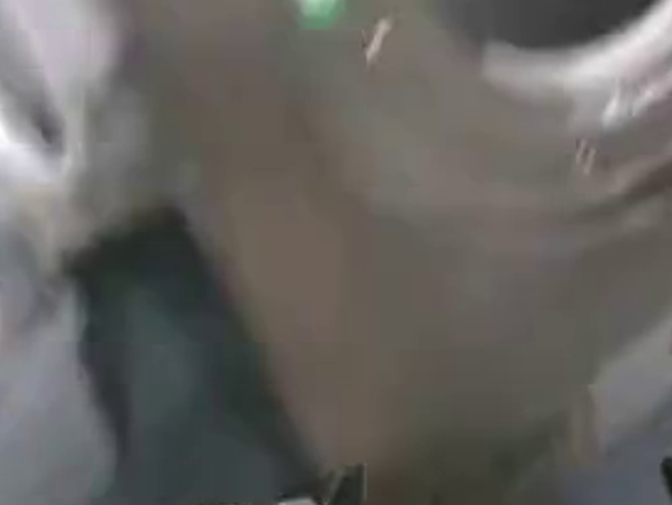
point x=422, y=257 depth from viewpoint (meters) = 0.461
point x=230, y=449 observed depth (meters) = 0.869
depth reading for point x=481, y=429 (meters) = 0.578
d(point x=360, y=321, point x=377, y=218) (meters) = 0.069
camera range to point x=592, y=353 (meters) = 0.602
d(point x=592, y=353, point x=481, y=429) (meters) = 0.107
